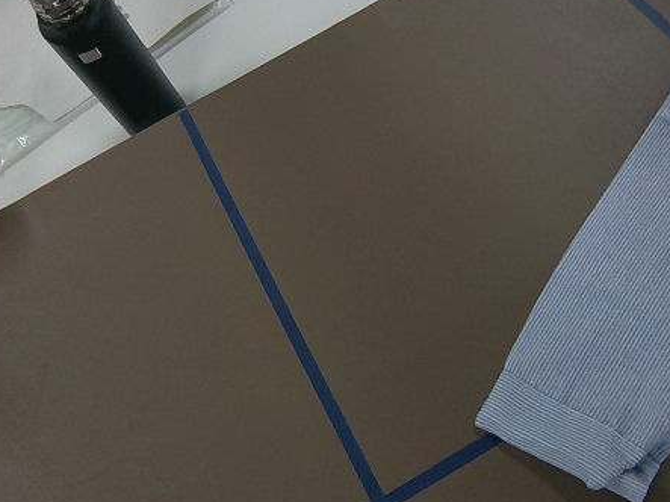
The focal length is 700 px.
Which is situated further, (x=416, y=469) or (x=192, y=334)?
(x=192, y=334)

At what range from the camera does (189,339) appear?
0.564 meters

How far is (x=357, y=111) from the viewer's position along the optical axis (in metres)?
0.619

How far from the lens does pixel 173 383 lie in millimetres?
552

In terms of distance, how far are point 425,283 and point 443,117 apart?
0.153 metres

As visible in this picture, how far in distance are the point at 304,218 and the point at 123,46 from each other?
9.90 inches

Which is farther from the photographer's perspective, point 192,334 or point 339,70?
point 339,70

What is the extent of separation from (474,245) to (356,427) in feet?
0.535

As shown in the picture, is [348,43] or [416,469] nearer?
[416,469]

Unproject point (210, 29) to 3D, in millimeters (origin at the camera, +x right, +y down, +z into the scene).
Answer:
(-148, -265, 838)

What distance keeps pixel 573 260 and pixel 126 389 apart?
14.04 inches

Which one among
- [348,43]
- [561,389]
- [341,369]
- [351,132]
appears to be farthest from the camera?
[348,43]

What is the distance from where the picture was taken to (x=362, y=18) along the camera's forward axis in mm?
661

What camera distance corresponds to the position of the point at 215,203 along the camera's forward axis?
612 millimetres

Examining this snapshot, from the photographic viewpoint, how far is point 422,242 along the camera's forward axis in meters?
0.552

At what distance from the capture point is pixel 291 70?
65.5 cm

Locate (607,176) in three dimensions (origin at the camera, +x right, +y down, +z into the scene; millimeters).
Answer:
(213, -59, 540)

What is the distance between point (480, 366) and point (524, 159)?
0.175m

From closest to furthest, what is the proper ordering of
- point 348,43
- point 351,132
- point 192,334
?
1. point 192,334
2. point 351,132
3. point 348,43

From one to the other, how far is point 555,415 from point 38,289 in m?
0.434

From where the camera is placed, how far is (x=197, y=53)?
827mm

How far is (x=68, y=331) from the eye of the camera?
23.31 inches

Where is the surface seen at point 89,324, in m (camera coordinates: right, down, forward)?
(-0.201, 0.060, 0.590)
